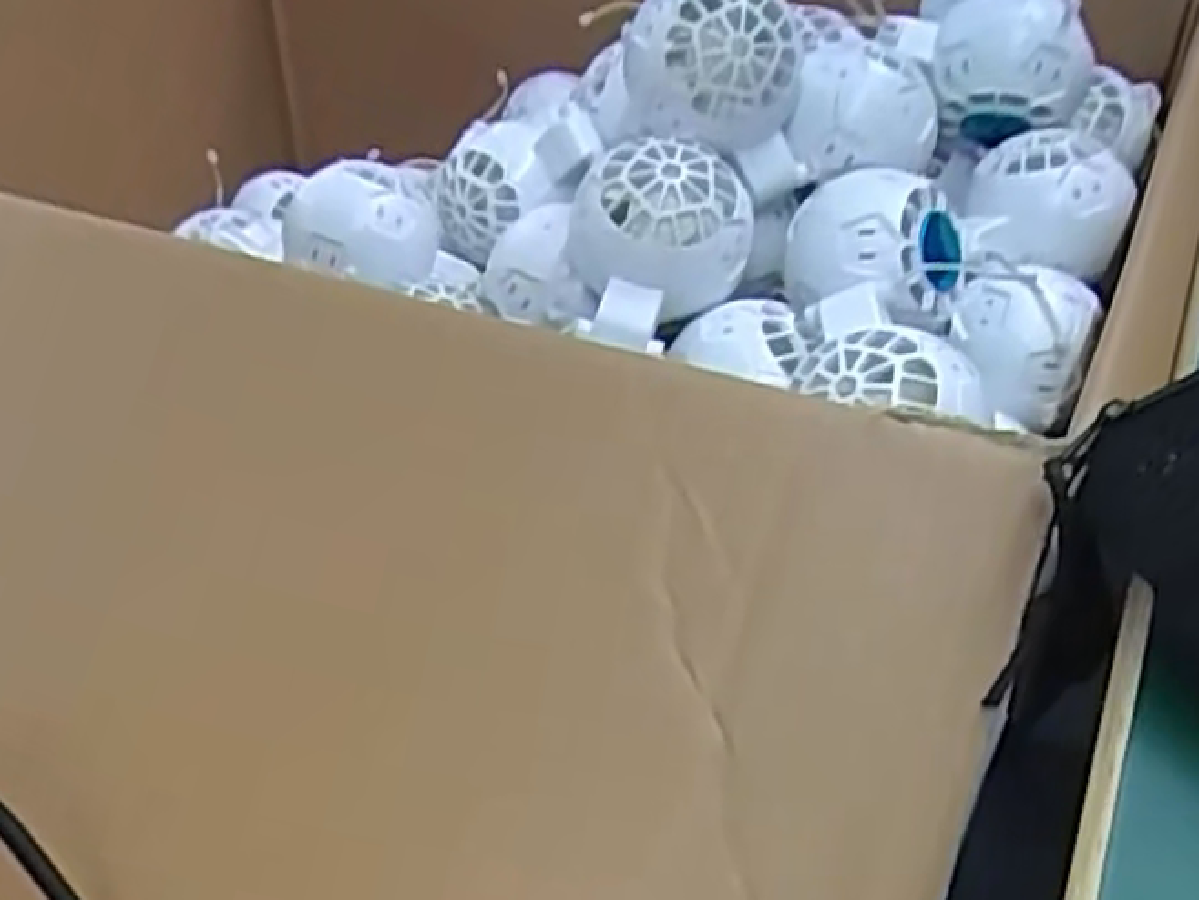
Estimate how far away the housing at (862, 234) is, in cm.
42.9
